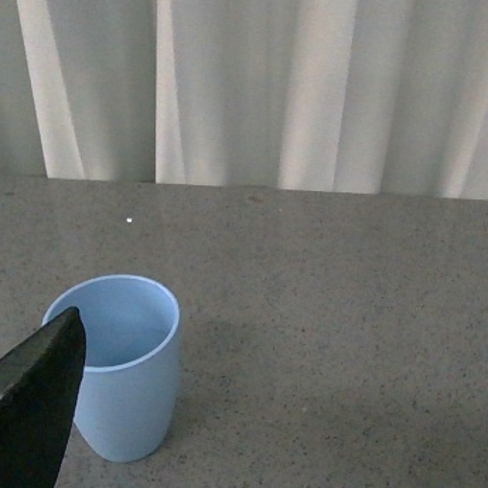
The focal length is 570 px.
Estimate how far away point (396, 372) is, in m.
0.440
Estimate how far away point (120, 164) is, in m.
0.702
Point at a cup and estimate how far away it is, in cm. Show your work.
Location: (129, 314)
Edge pixels: (99, 278), (153, 449)
Apparent span = sqrt((153 - 99)^2 + (449 - 278)^2) = 179 px
Physical span ≈ 11.6 cm
Depth = focal length * physical span / apparent span = 570 * 11.6 / 179 = 36.9 cm
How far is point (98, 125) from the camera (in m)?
0.654
